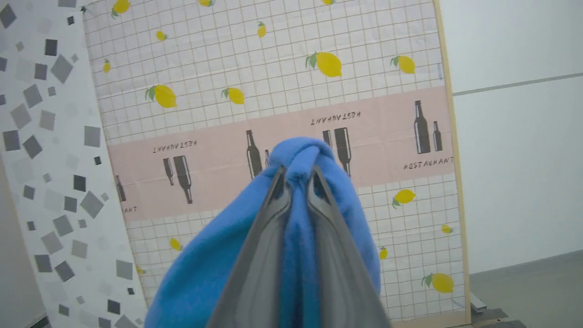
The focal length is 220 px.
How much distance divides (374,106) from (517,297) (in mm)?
1041

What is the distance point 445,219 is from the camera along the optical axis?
0.755 m

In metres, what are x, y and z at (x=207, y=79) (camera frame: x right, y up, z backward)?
(-0.290, 0.269, -0.784)

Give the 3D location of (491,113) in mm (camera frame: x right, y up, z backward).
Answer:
(811, 168, -861)

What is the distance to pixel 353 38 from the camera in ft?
2.398

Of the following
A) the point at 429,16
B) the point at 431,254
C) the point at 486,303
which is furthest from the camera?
the point at 486,303

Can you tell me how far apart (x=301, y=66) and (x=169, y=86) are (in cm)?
48.2

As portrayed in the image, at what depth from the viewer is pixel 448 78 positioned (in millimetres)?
698

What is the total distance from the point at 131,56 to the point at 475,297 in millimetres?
1568

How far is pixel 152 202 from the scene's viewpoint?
2.805 ft

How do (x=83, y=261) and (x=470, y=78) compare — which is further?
(x=83, y=261)

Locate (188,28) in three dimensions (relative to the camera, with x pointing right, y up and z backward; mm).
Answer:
(-357, 451, -773)

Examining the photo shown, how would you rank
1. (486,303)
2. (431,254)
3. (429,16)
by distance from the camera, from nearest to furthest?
(429,16), (431,254), (486,303)

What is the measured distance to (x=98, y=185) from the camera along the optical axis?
2.846 ft

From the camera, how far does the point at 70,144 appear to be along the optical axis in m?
0.862

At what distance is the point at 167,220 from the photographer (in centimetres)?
85.8

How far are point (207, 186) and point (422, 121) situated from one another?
31.16 inches

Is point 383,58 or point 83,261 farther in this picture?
point 83,261

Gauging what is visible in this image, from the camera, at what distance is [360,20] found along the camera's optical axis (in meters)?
0.724

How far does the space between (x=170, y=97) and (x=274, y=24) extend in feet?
1.483

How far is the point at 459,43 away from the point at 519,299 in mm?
1081

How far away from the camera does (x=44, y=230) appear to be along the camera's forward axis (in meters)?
0.922
